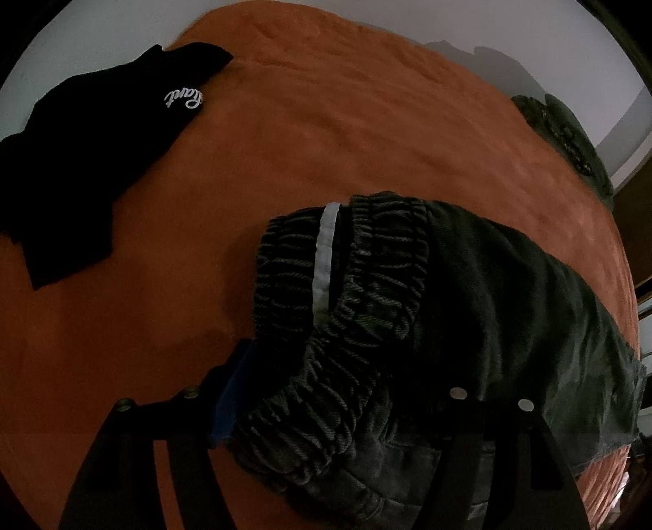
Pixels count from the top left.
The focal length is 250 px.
1. Less than 15 cm between the lens and the spot at <245, 107>?
no
2. The spot at <506, 132> — depth in centimetres?
Around 38.0 cm.
3. depth from camera for the spot at <512, 220>
Give it in centimetres.
About 26.3 cm from the camera.
4. Under 7 cm from the camera, the spot at <291, 273>?
no
5. Find the depth of the spot at <244, 92>. Give it in centimetres.
24.5 cm from the camera.
6. What's the z-distance of the spot at <198, 244> from the camera in centimetres?
The depth is 17.1 cm.
7. What distance separates the spot at <425, 69> from the camera in centimetres?
Looks like 42.4 cm.
8. Estimate the real-world distance between the spot at <425, 69> and the spot at <245, 107>. Give it in centimetres.
The distance is about 49.4 cm.
